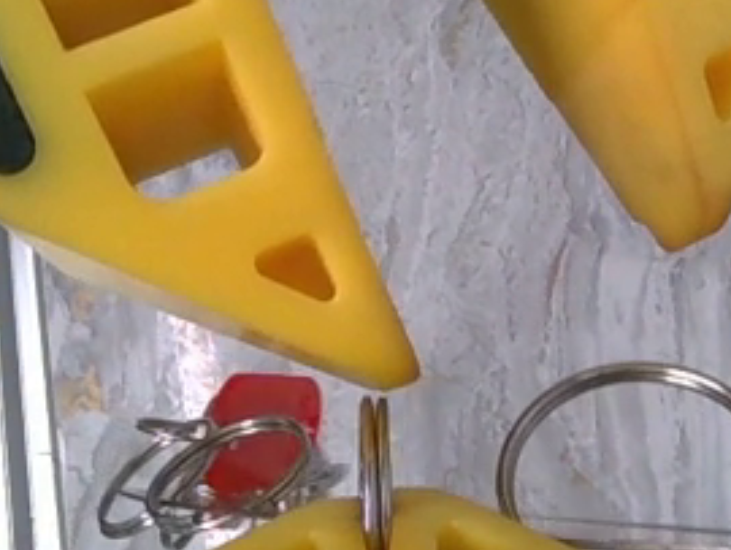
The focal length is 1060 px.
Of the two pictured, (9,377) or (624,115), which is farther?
(9,377)

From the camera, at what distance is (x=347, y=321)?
0.09 metres

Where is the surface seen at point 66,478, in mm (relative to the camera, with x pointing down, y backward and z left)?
(69, -372, 103)

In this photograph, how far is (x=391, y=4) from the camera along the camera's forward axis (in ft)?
1.26

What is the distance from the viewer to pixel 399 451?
346mm

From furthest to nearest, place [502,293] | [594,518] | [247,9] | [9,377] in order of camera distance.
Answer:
[9,377]
[502,293]
[594,518]
[247,9]

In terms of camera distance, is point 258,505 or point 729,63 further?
point 258,505

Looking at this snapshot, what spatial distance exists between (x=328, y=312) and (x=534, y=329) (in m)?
0.27

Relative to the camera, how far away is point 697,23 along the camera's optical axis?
0.09 m

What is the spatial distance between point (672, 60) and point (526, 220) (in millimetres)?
268

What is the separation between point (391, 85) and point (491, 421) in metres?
0.12

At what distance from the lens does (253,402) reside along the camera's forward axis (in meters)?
0.36

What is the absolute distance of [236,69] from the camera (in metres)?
0.08

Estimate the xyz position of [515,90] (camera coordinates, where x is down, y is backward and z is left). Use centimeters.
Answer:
(-6.5, -36.5, -5.3)

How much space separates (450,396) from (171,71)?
0.902 feet

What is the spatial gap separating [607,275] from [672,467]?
62 mm

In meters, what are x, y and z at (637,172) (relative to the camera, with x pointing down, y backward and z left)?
(-0.010, -0.101, -0.026)

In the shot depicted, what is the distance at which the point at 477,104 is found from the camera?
36.8cm

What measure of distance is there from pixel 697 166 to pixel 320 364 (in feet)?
0.12

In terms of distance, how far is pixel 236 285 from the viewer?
8.2 cm

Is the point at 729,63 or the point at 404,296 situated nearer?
the point at 729,63

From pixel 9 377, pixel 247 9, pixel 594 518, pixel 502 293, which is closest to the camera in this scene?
pixel 247 9

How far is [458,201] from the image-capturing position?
1.184ft
